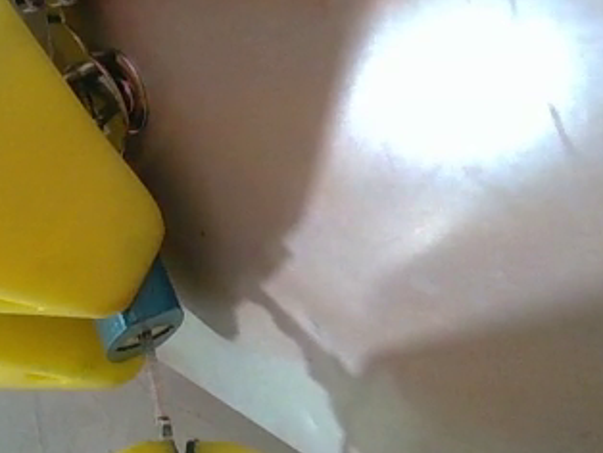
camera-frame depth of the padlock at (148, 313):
97 mm
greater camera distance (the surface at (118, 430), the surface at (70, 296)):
the surface at (118, 430)
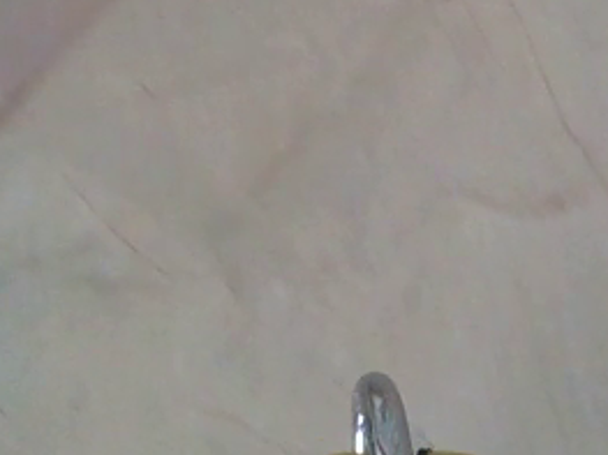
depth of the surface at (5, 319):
296 mm
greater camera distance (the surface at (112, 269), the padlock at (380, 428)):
the surface at (112, 269)
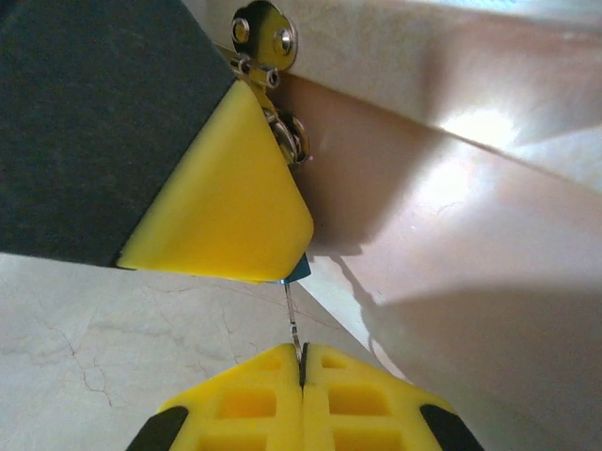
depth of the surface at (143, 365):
205 mm
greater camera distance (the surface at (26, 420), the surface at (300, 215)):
the surface at (26, 420)
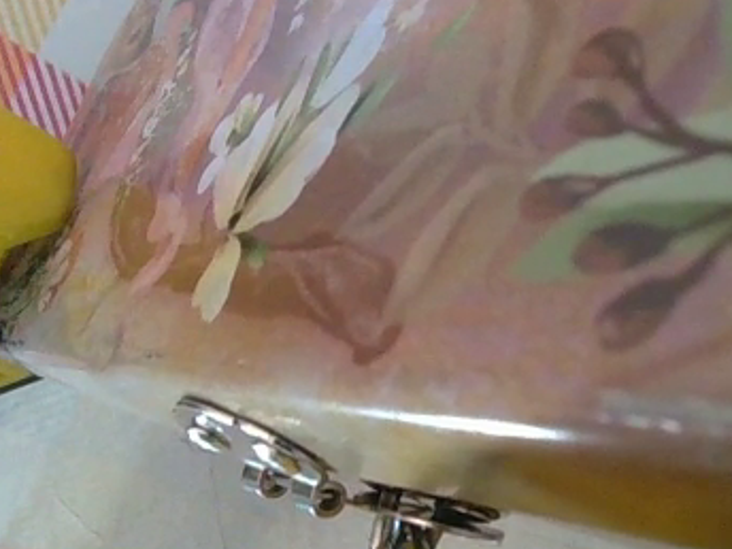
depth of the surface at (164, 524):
266 mm
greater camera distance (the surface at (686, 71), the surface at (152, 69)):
the surface at (152, 69)
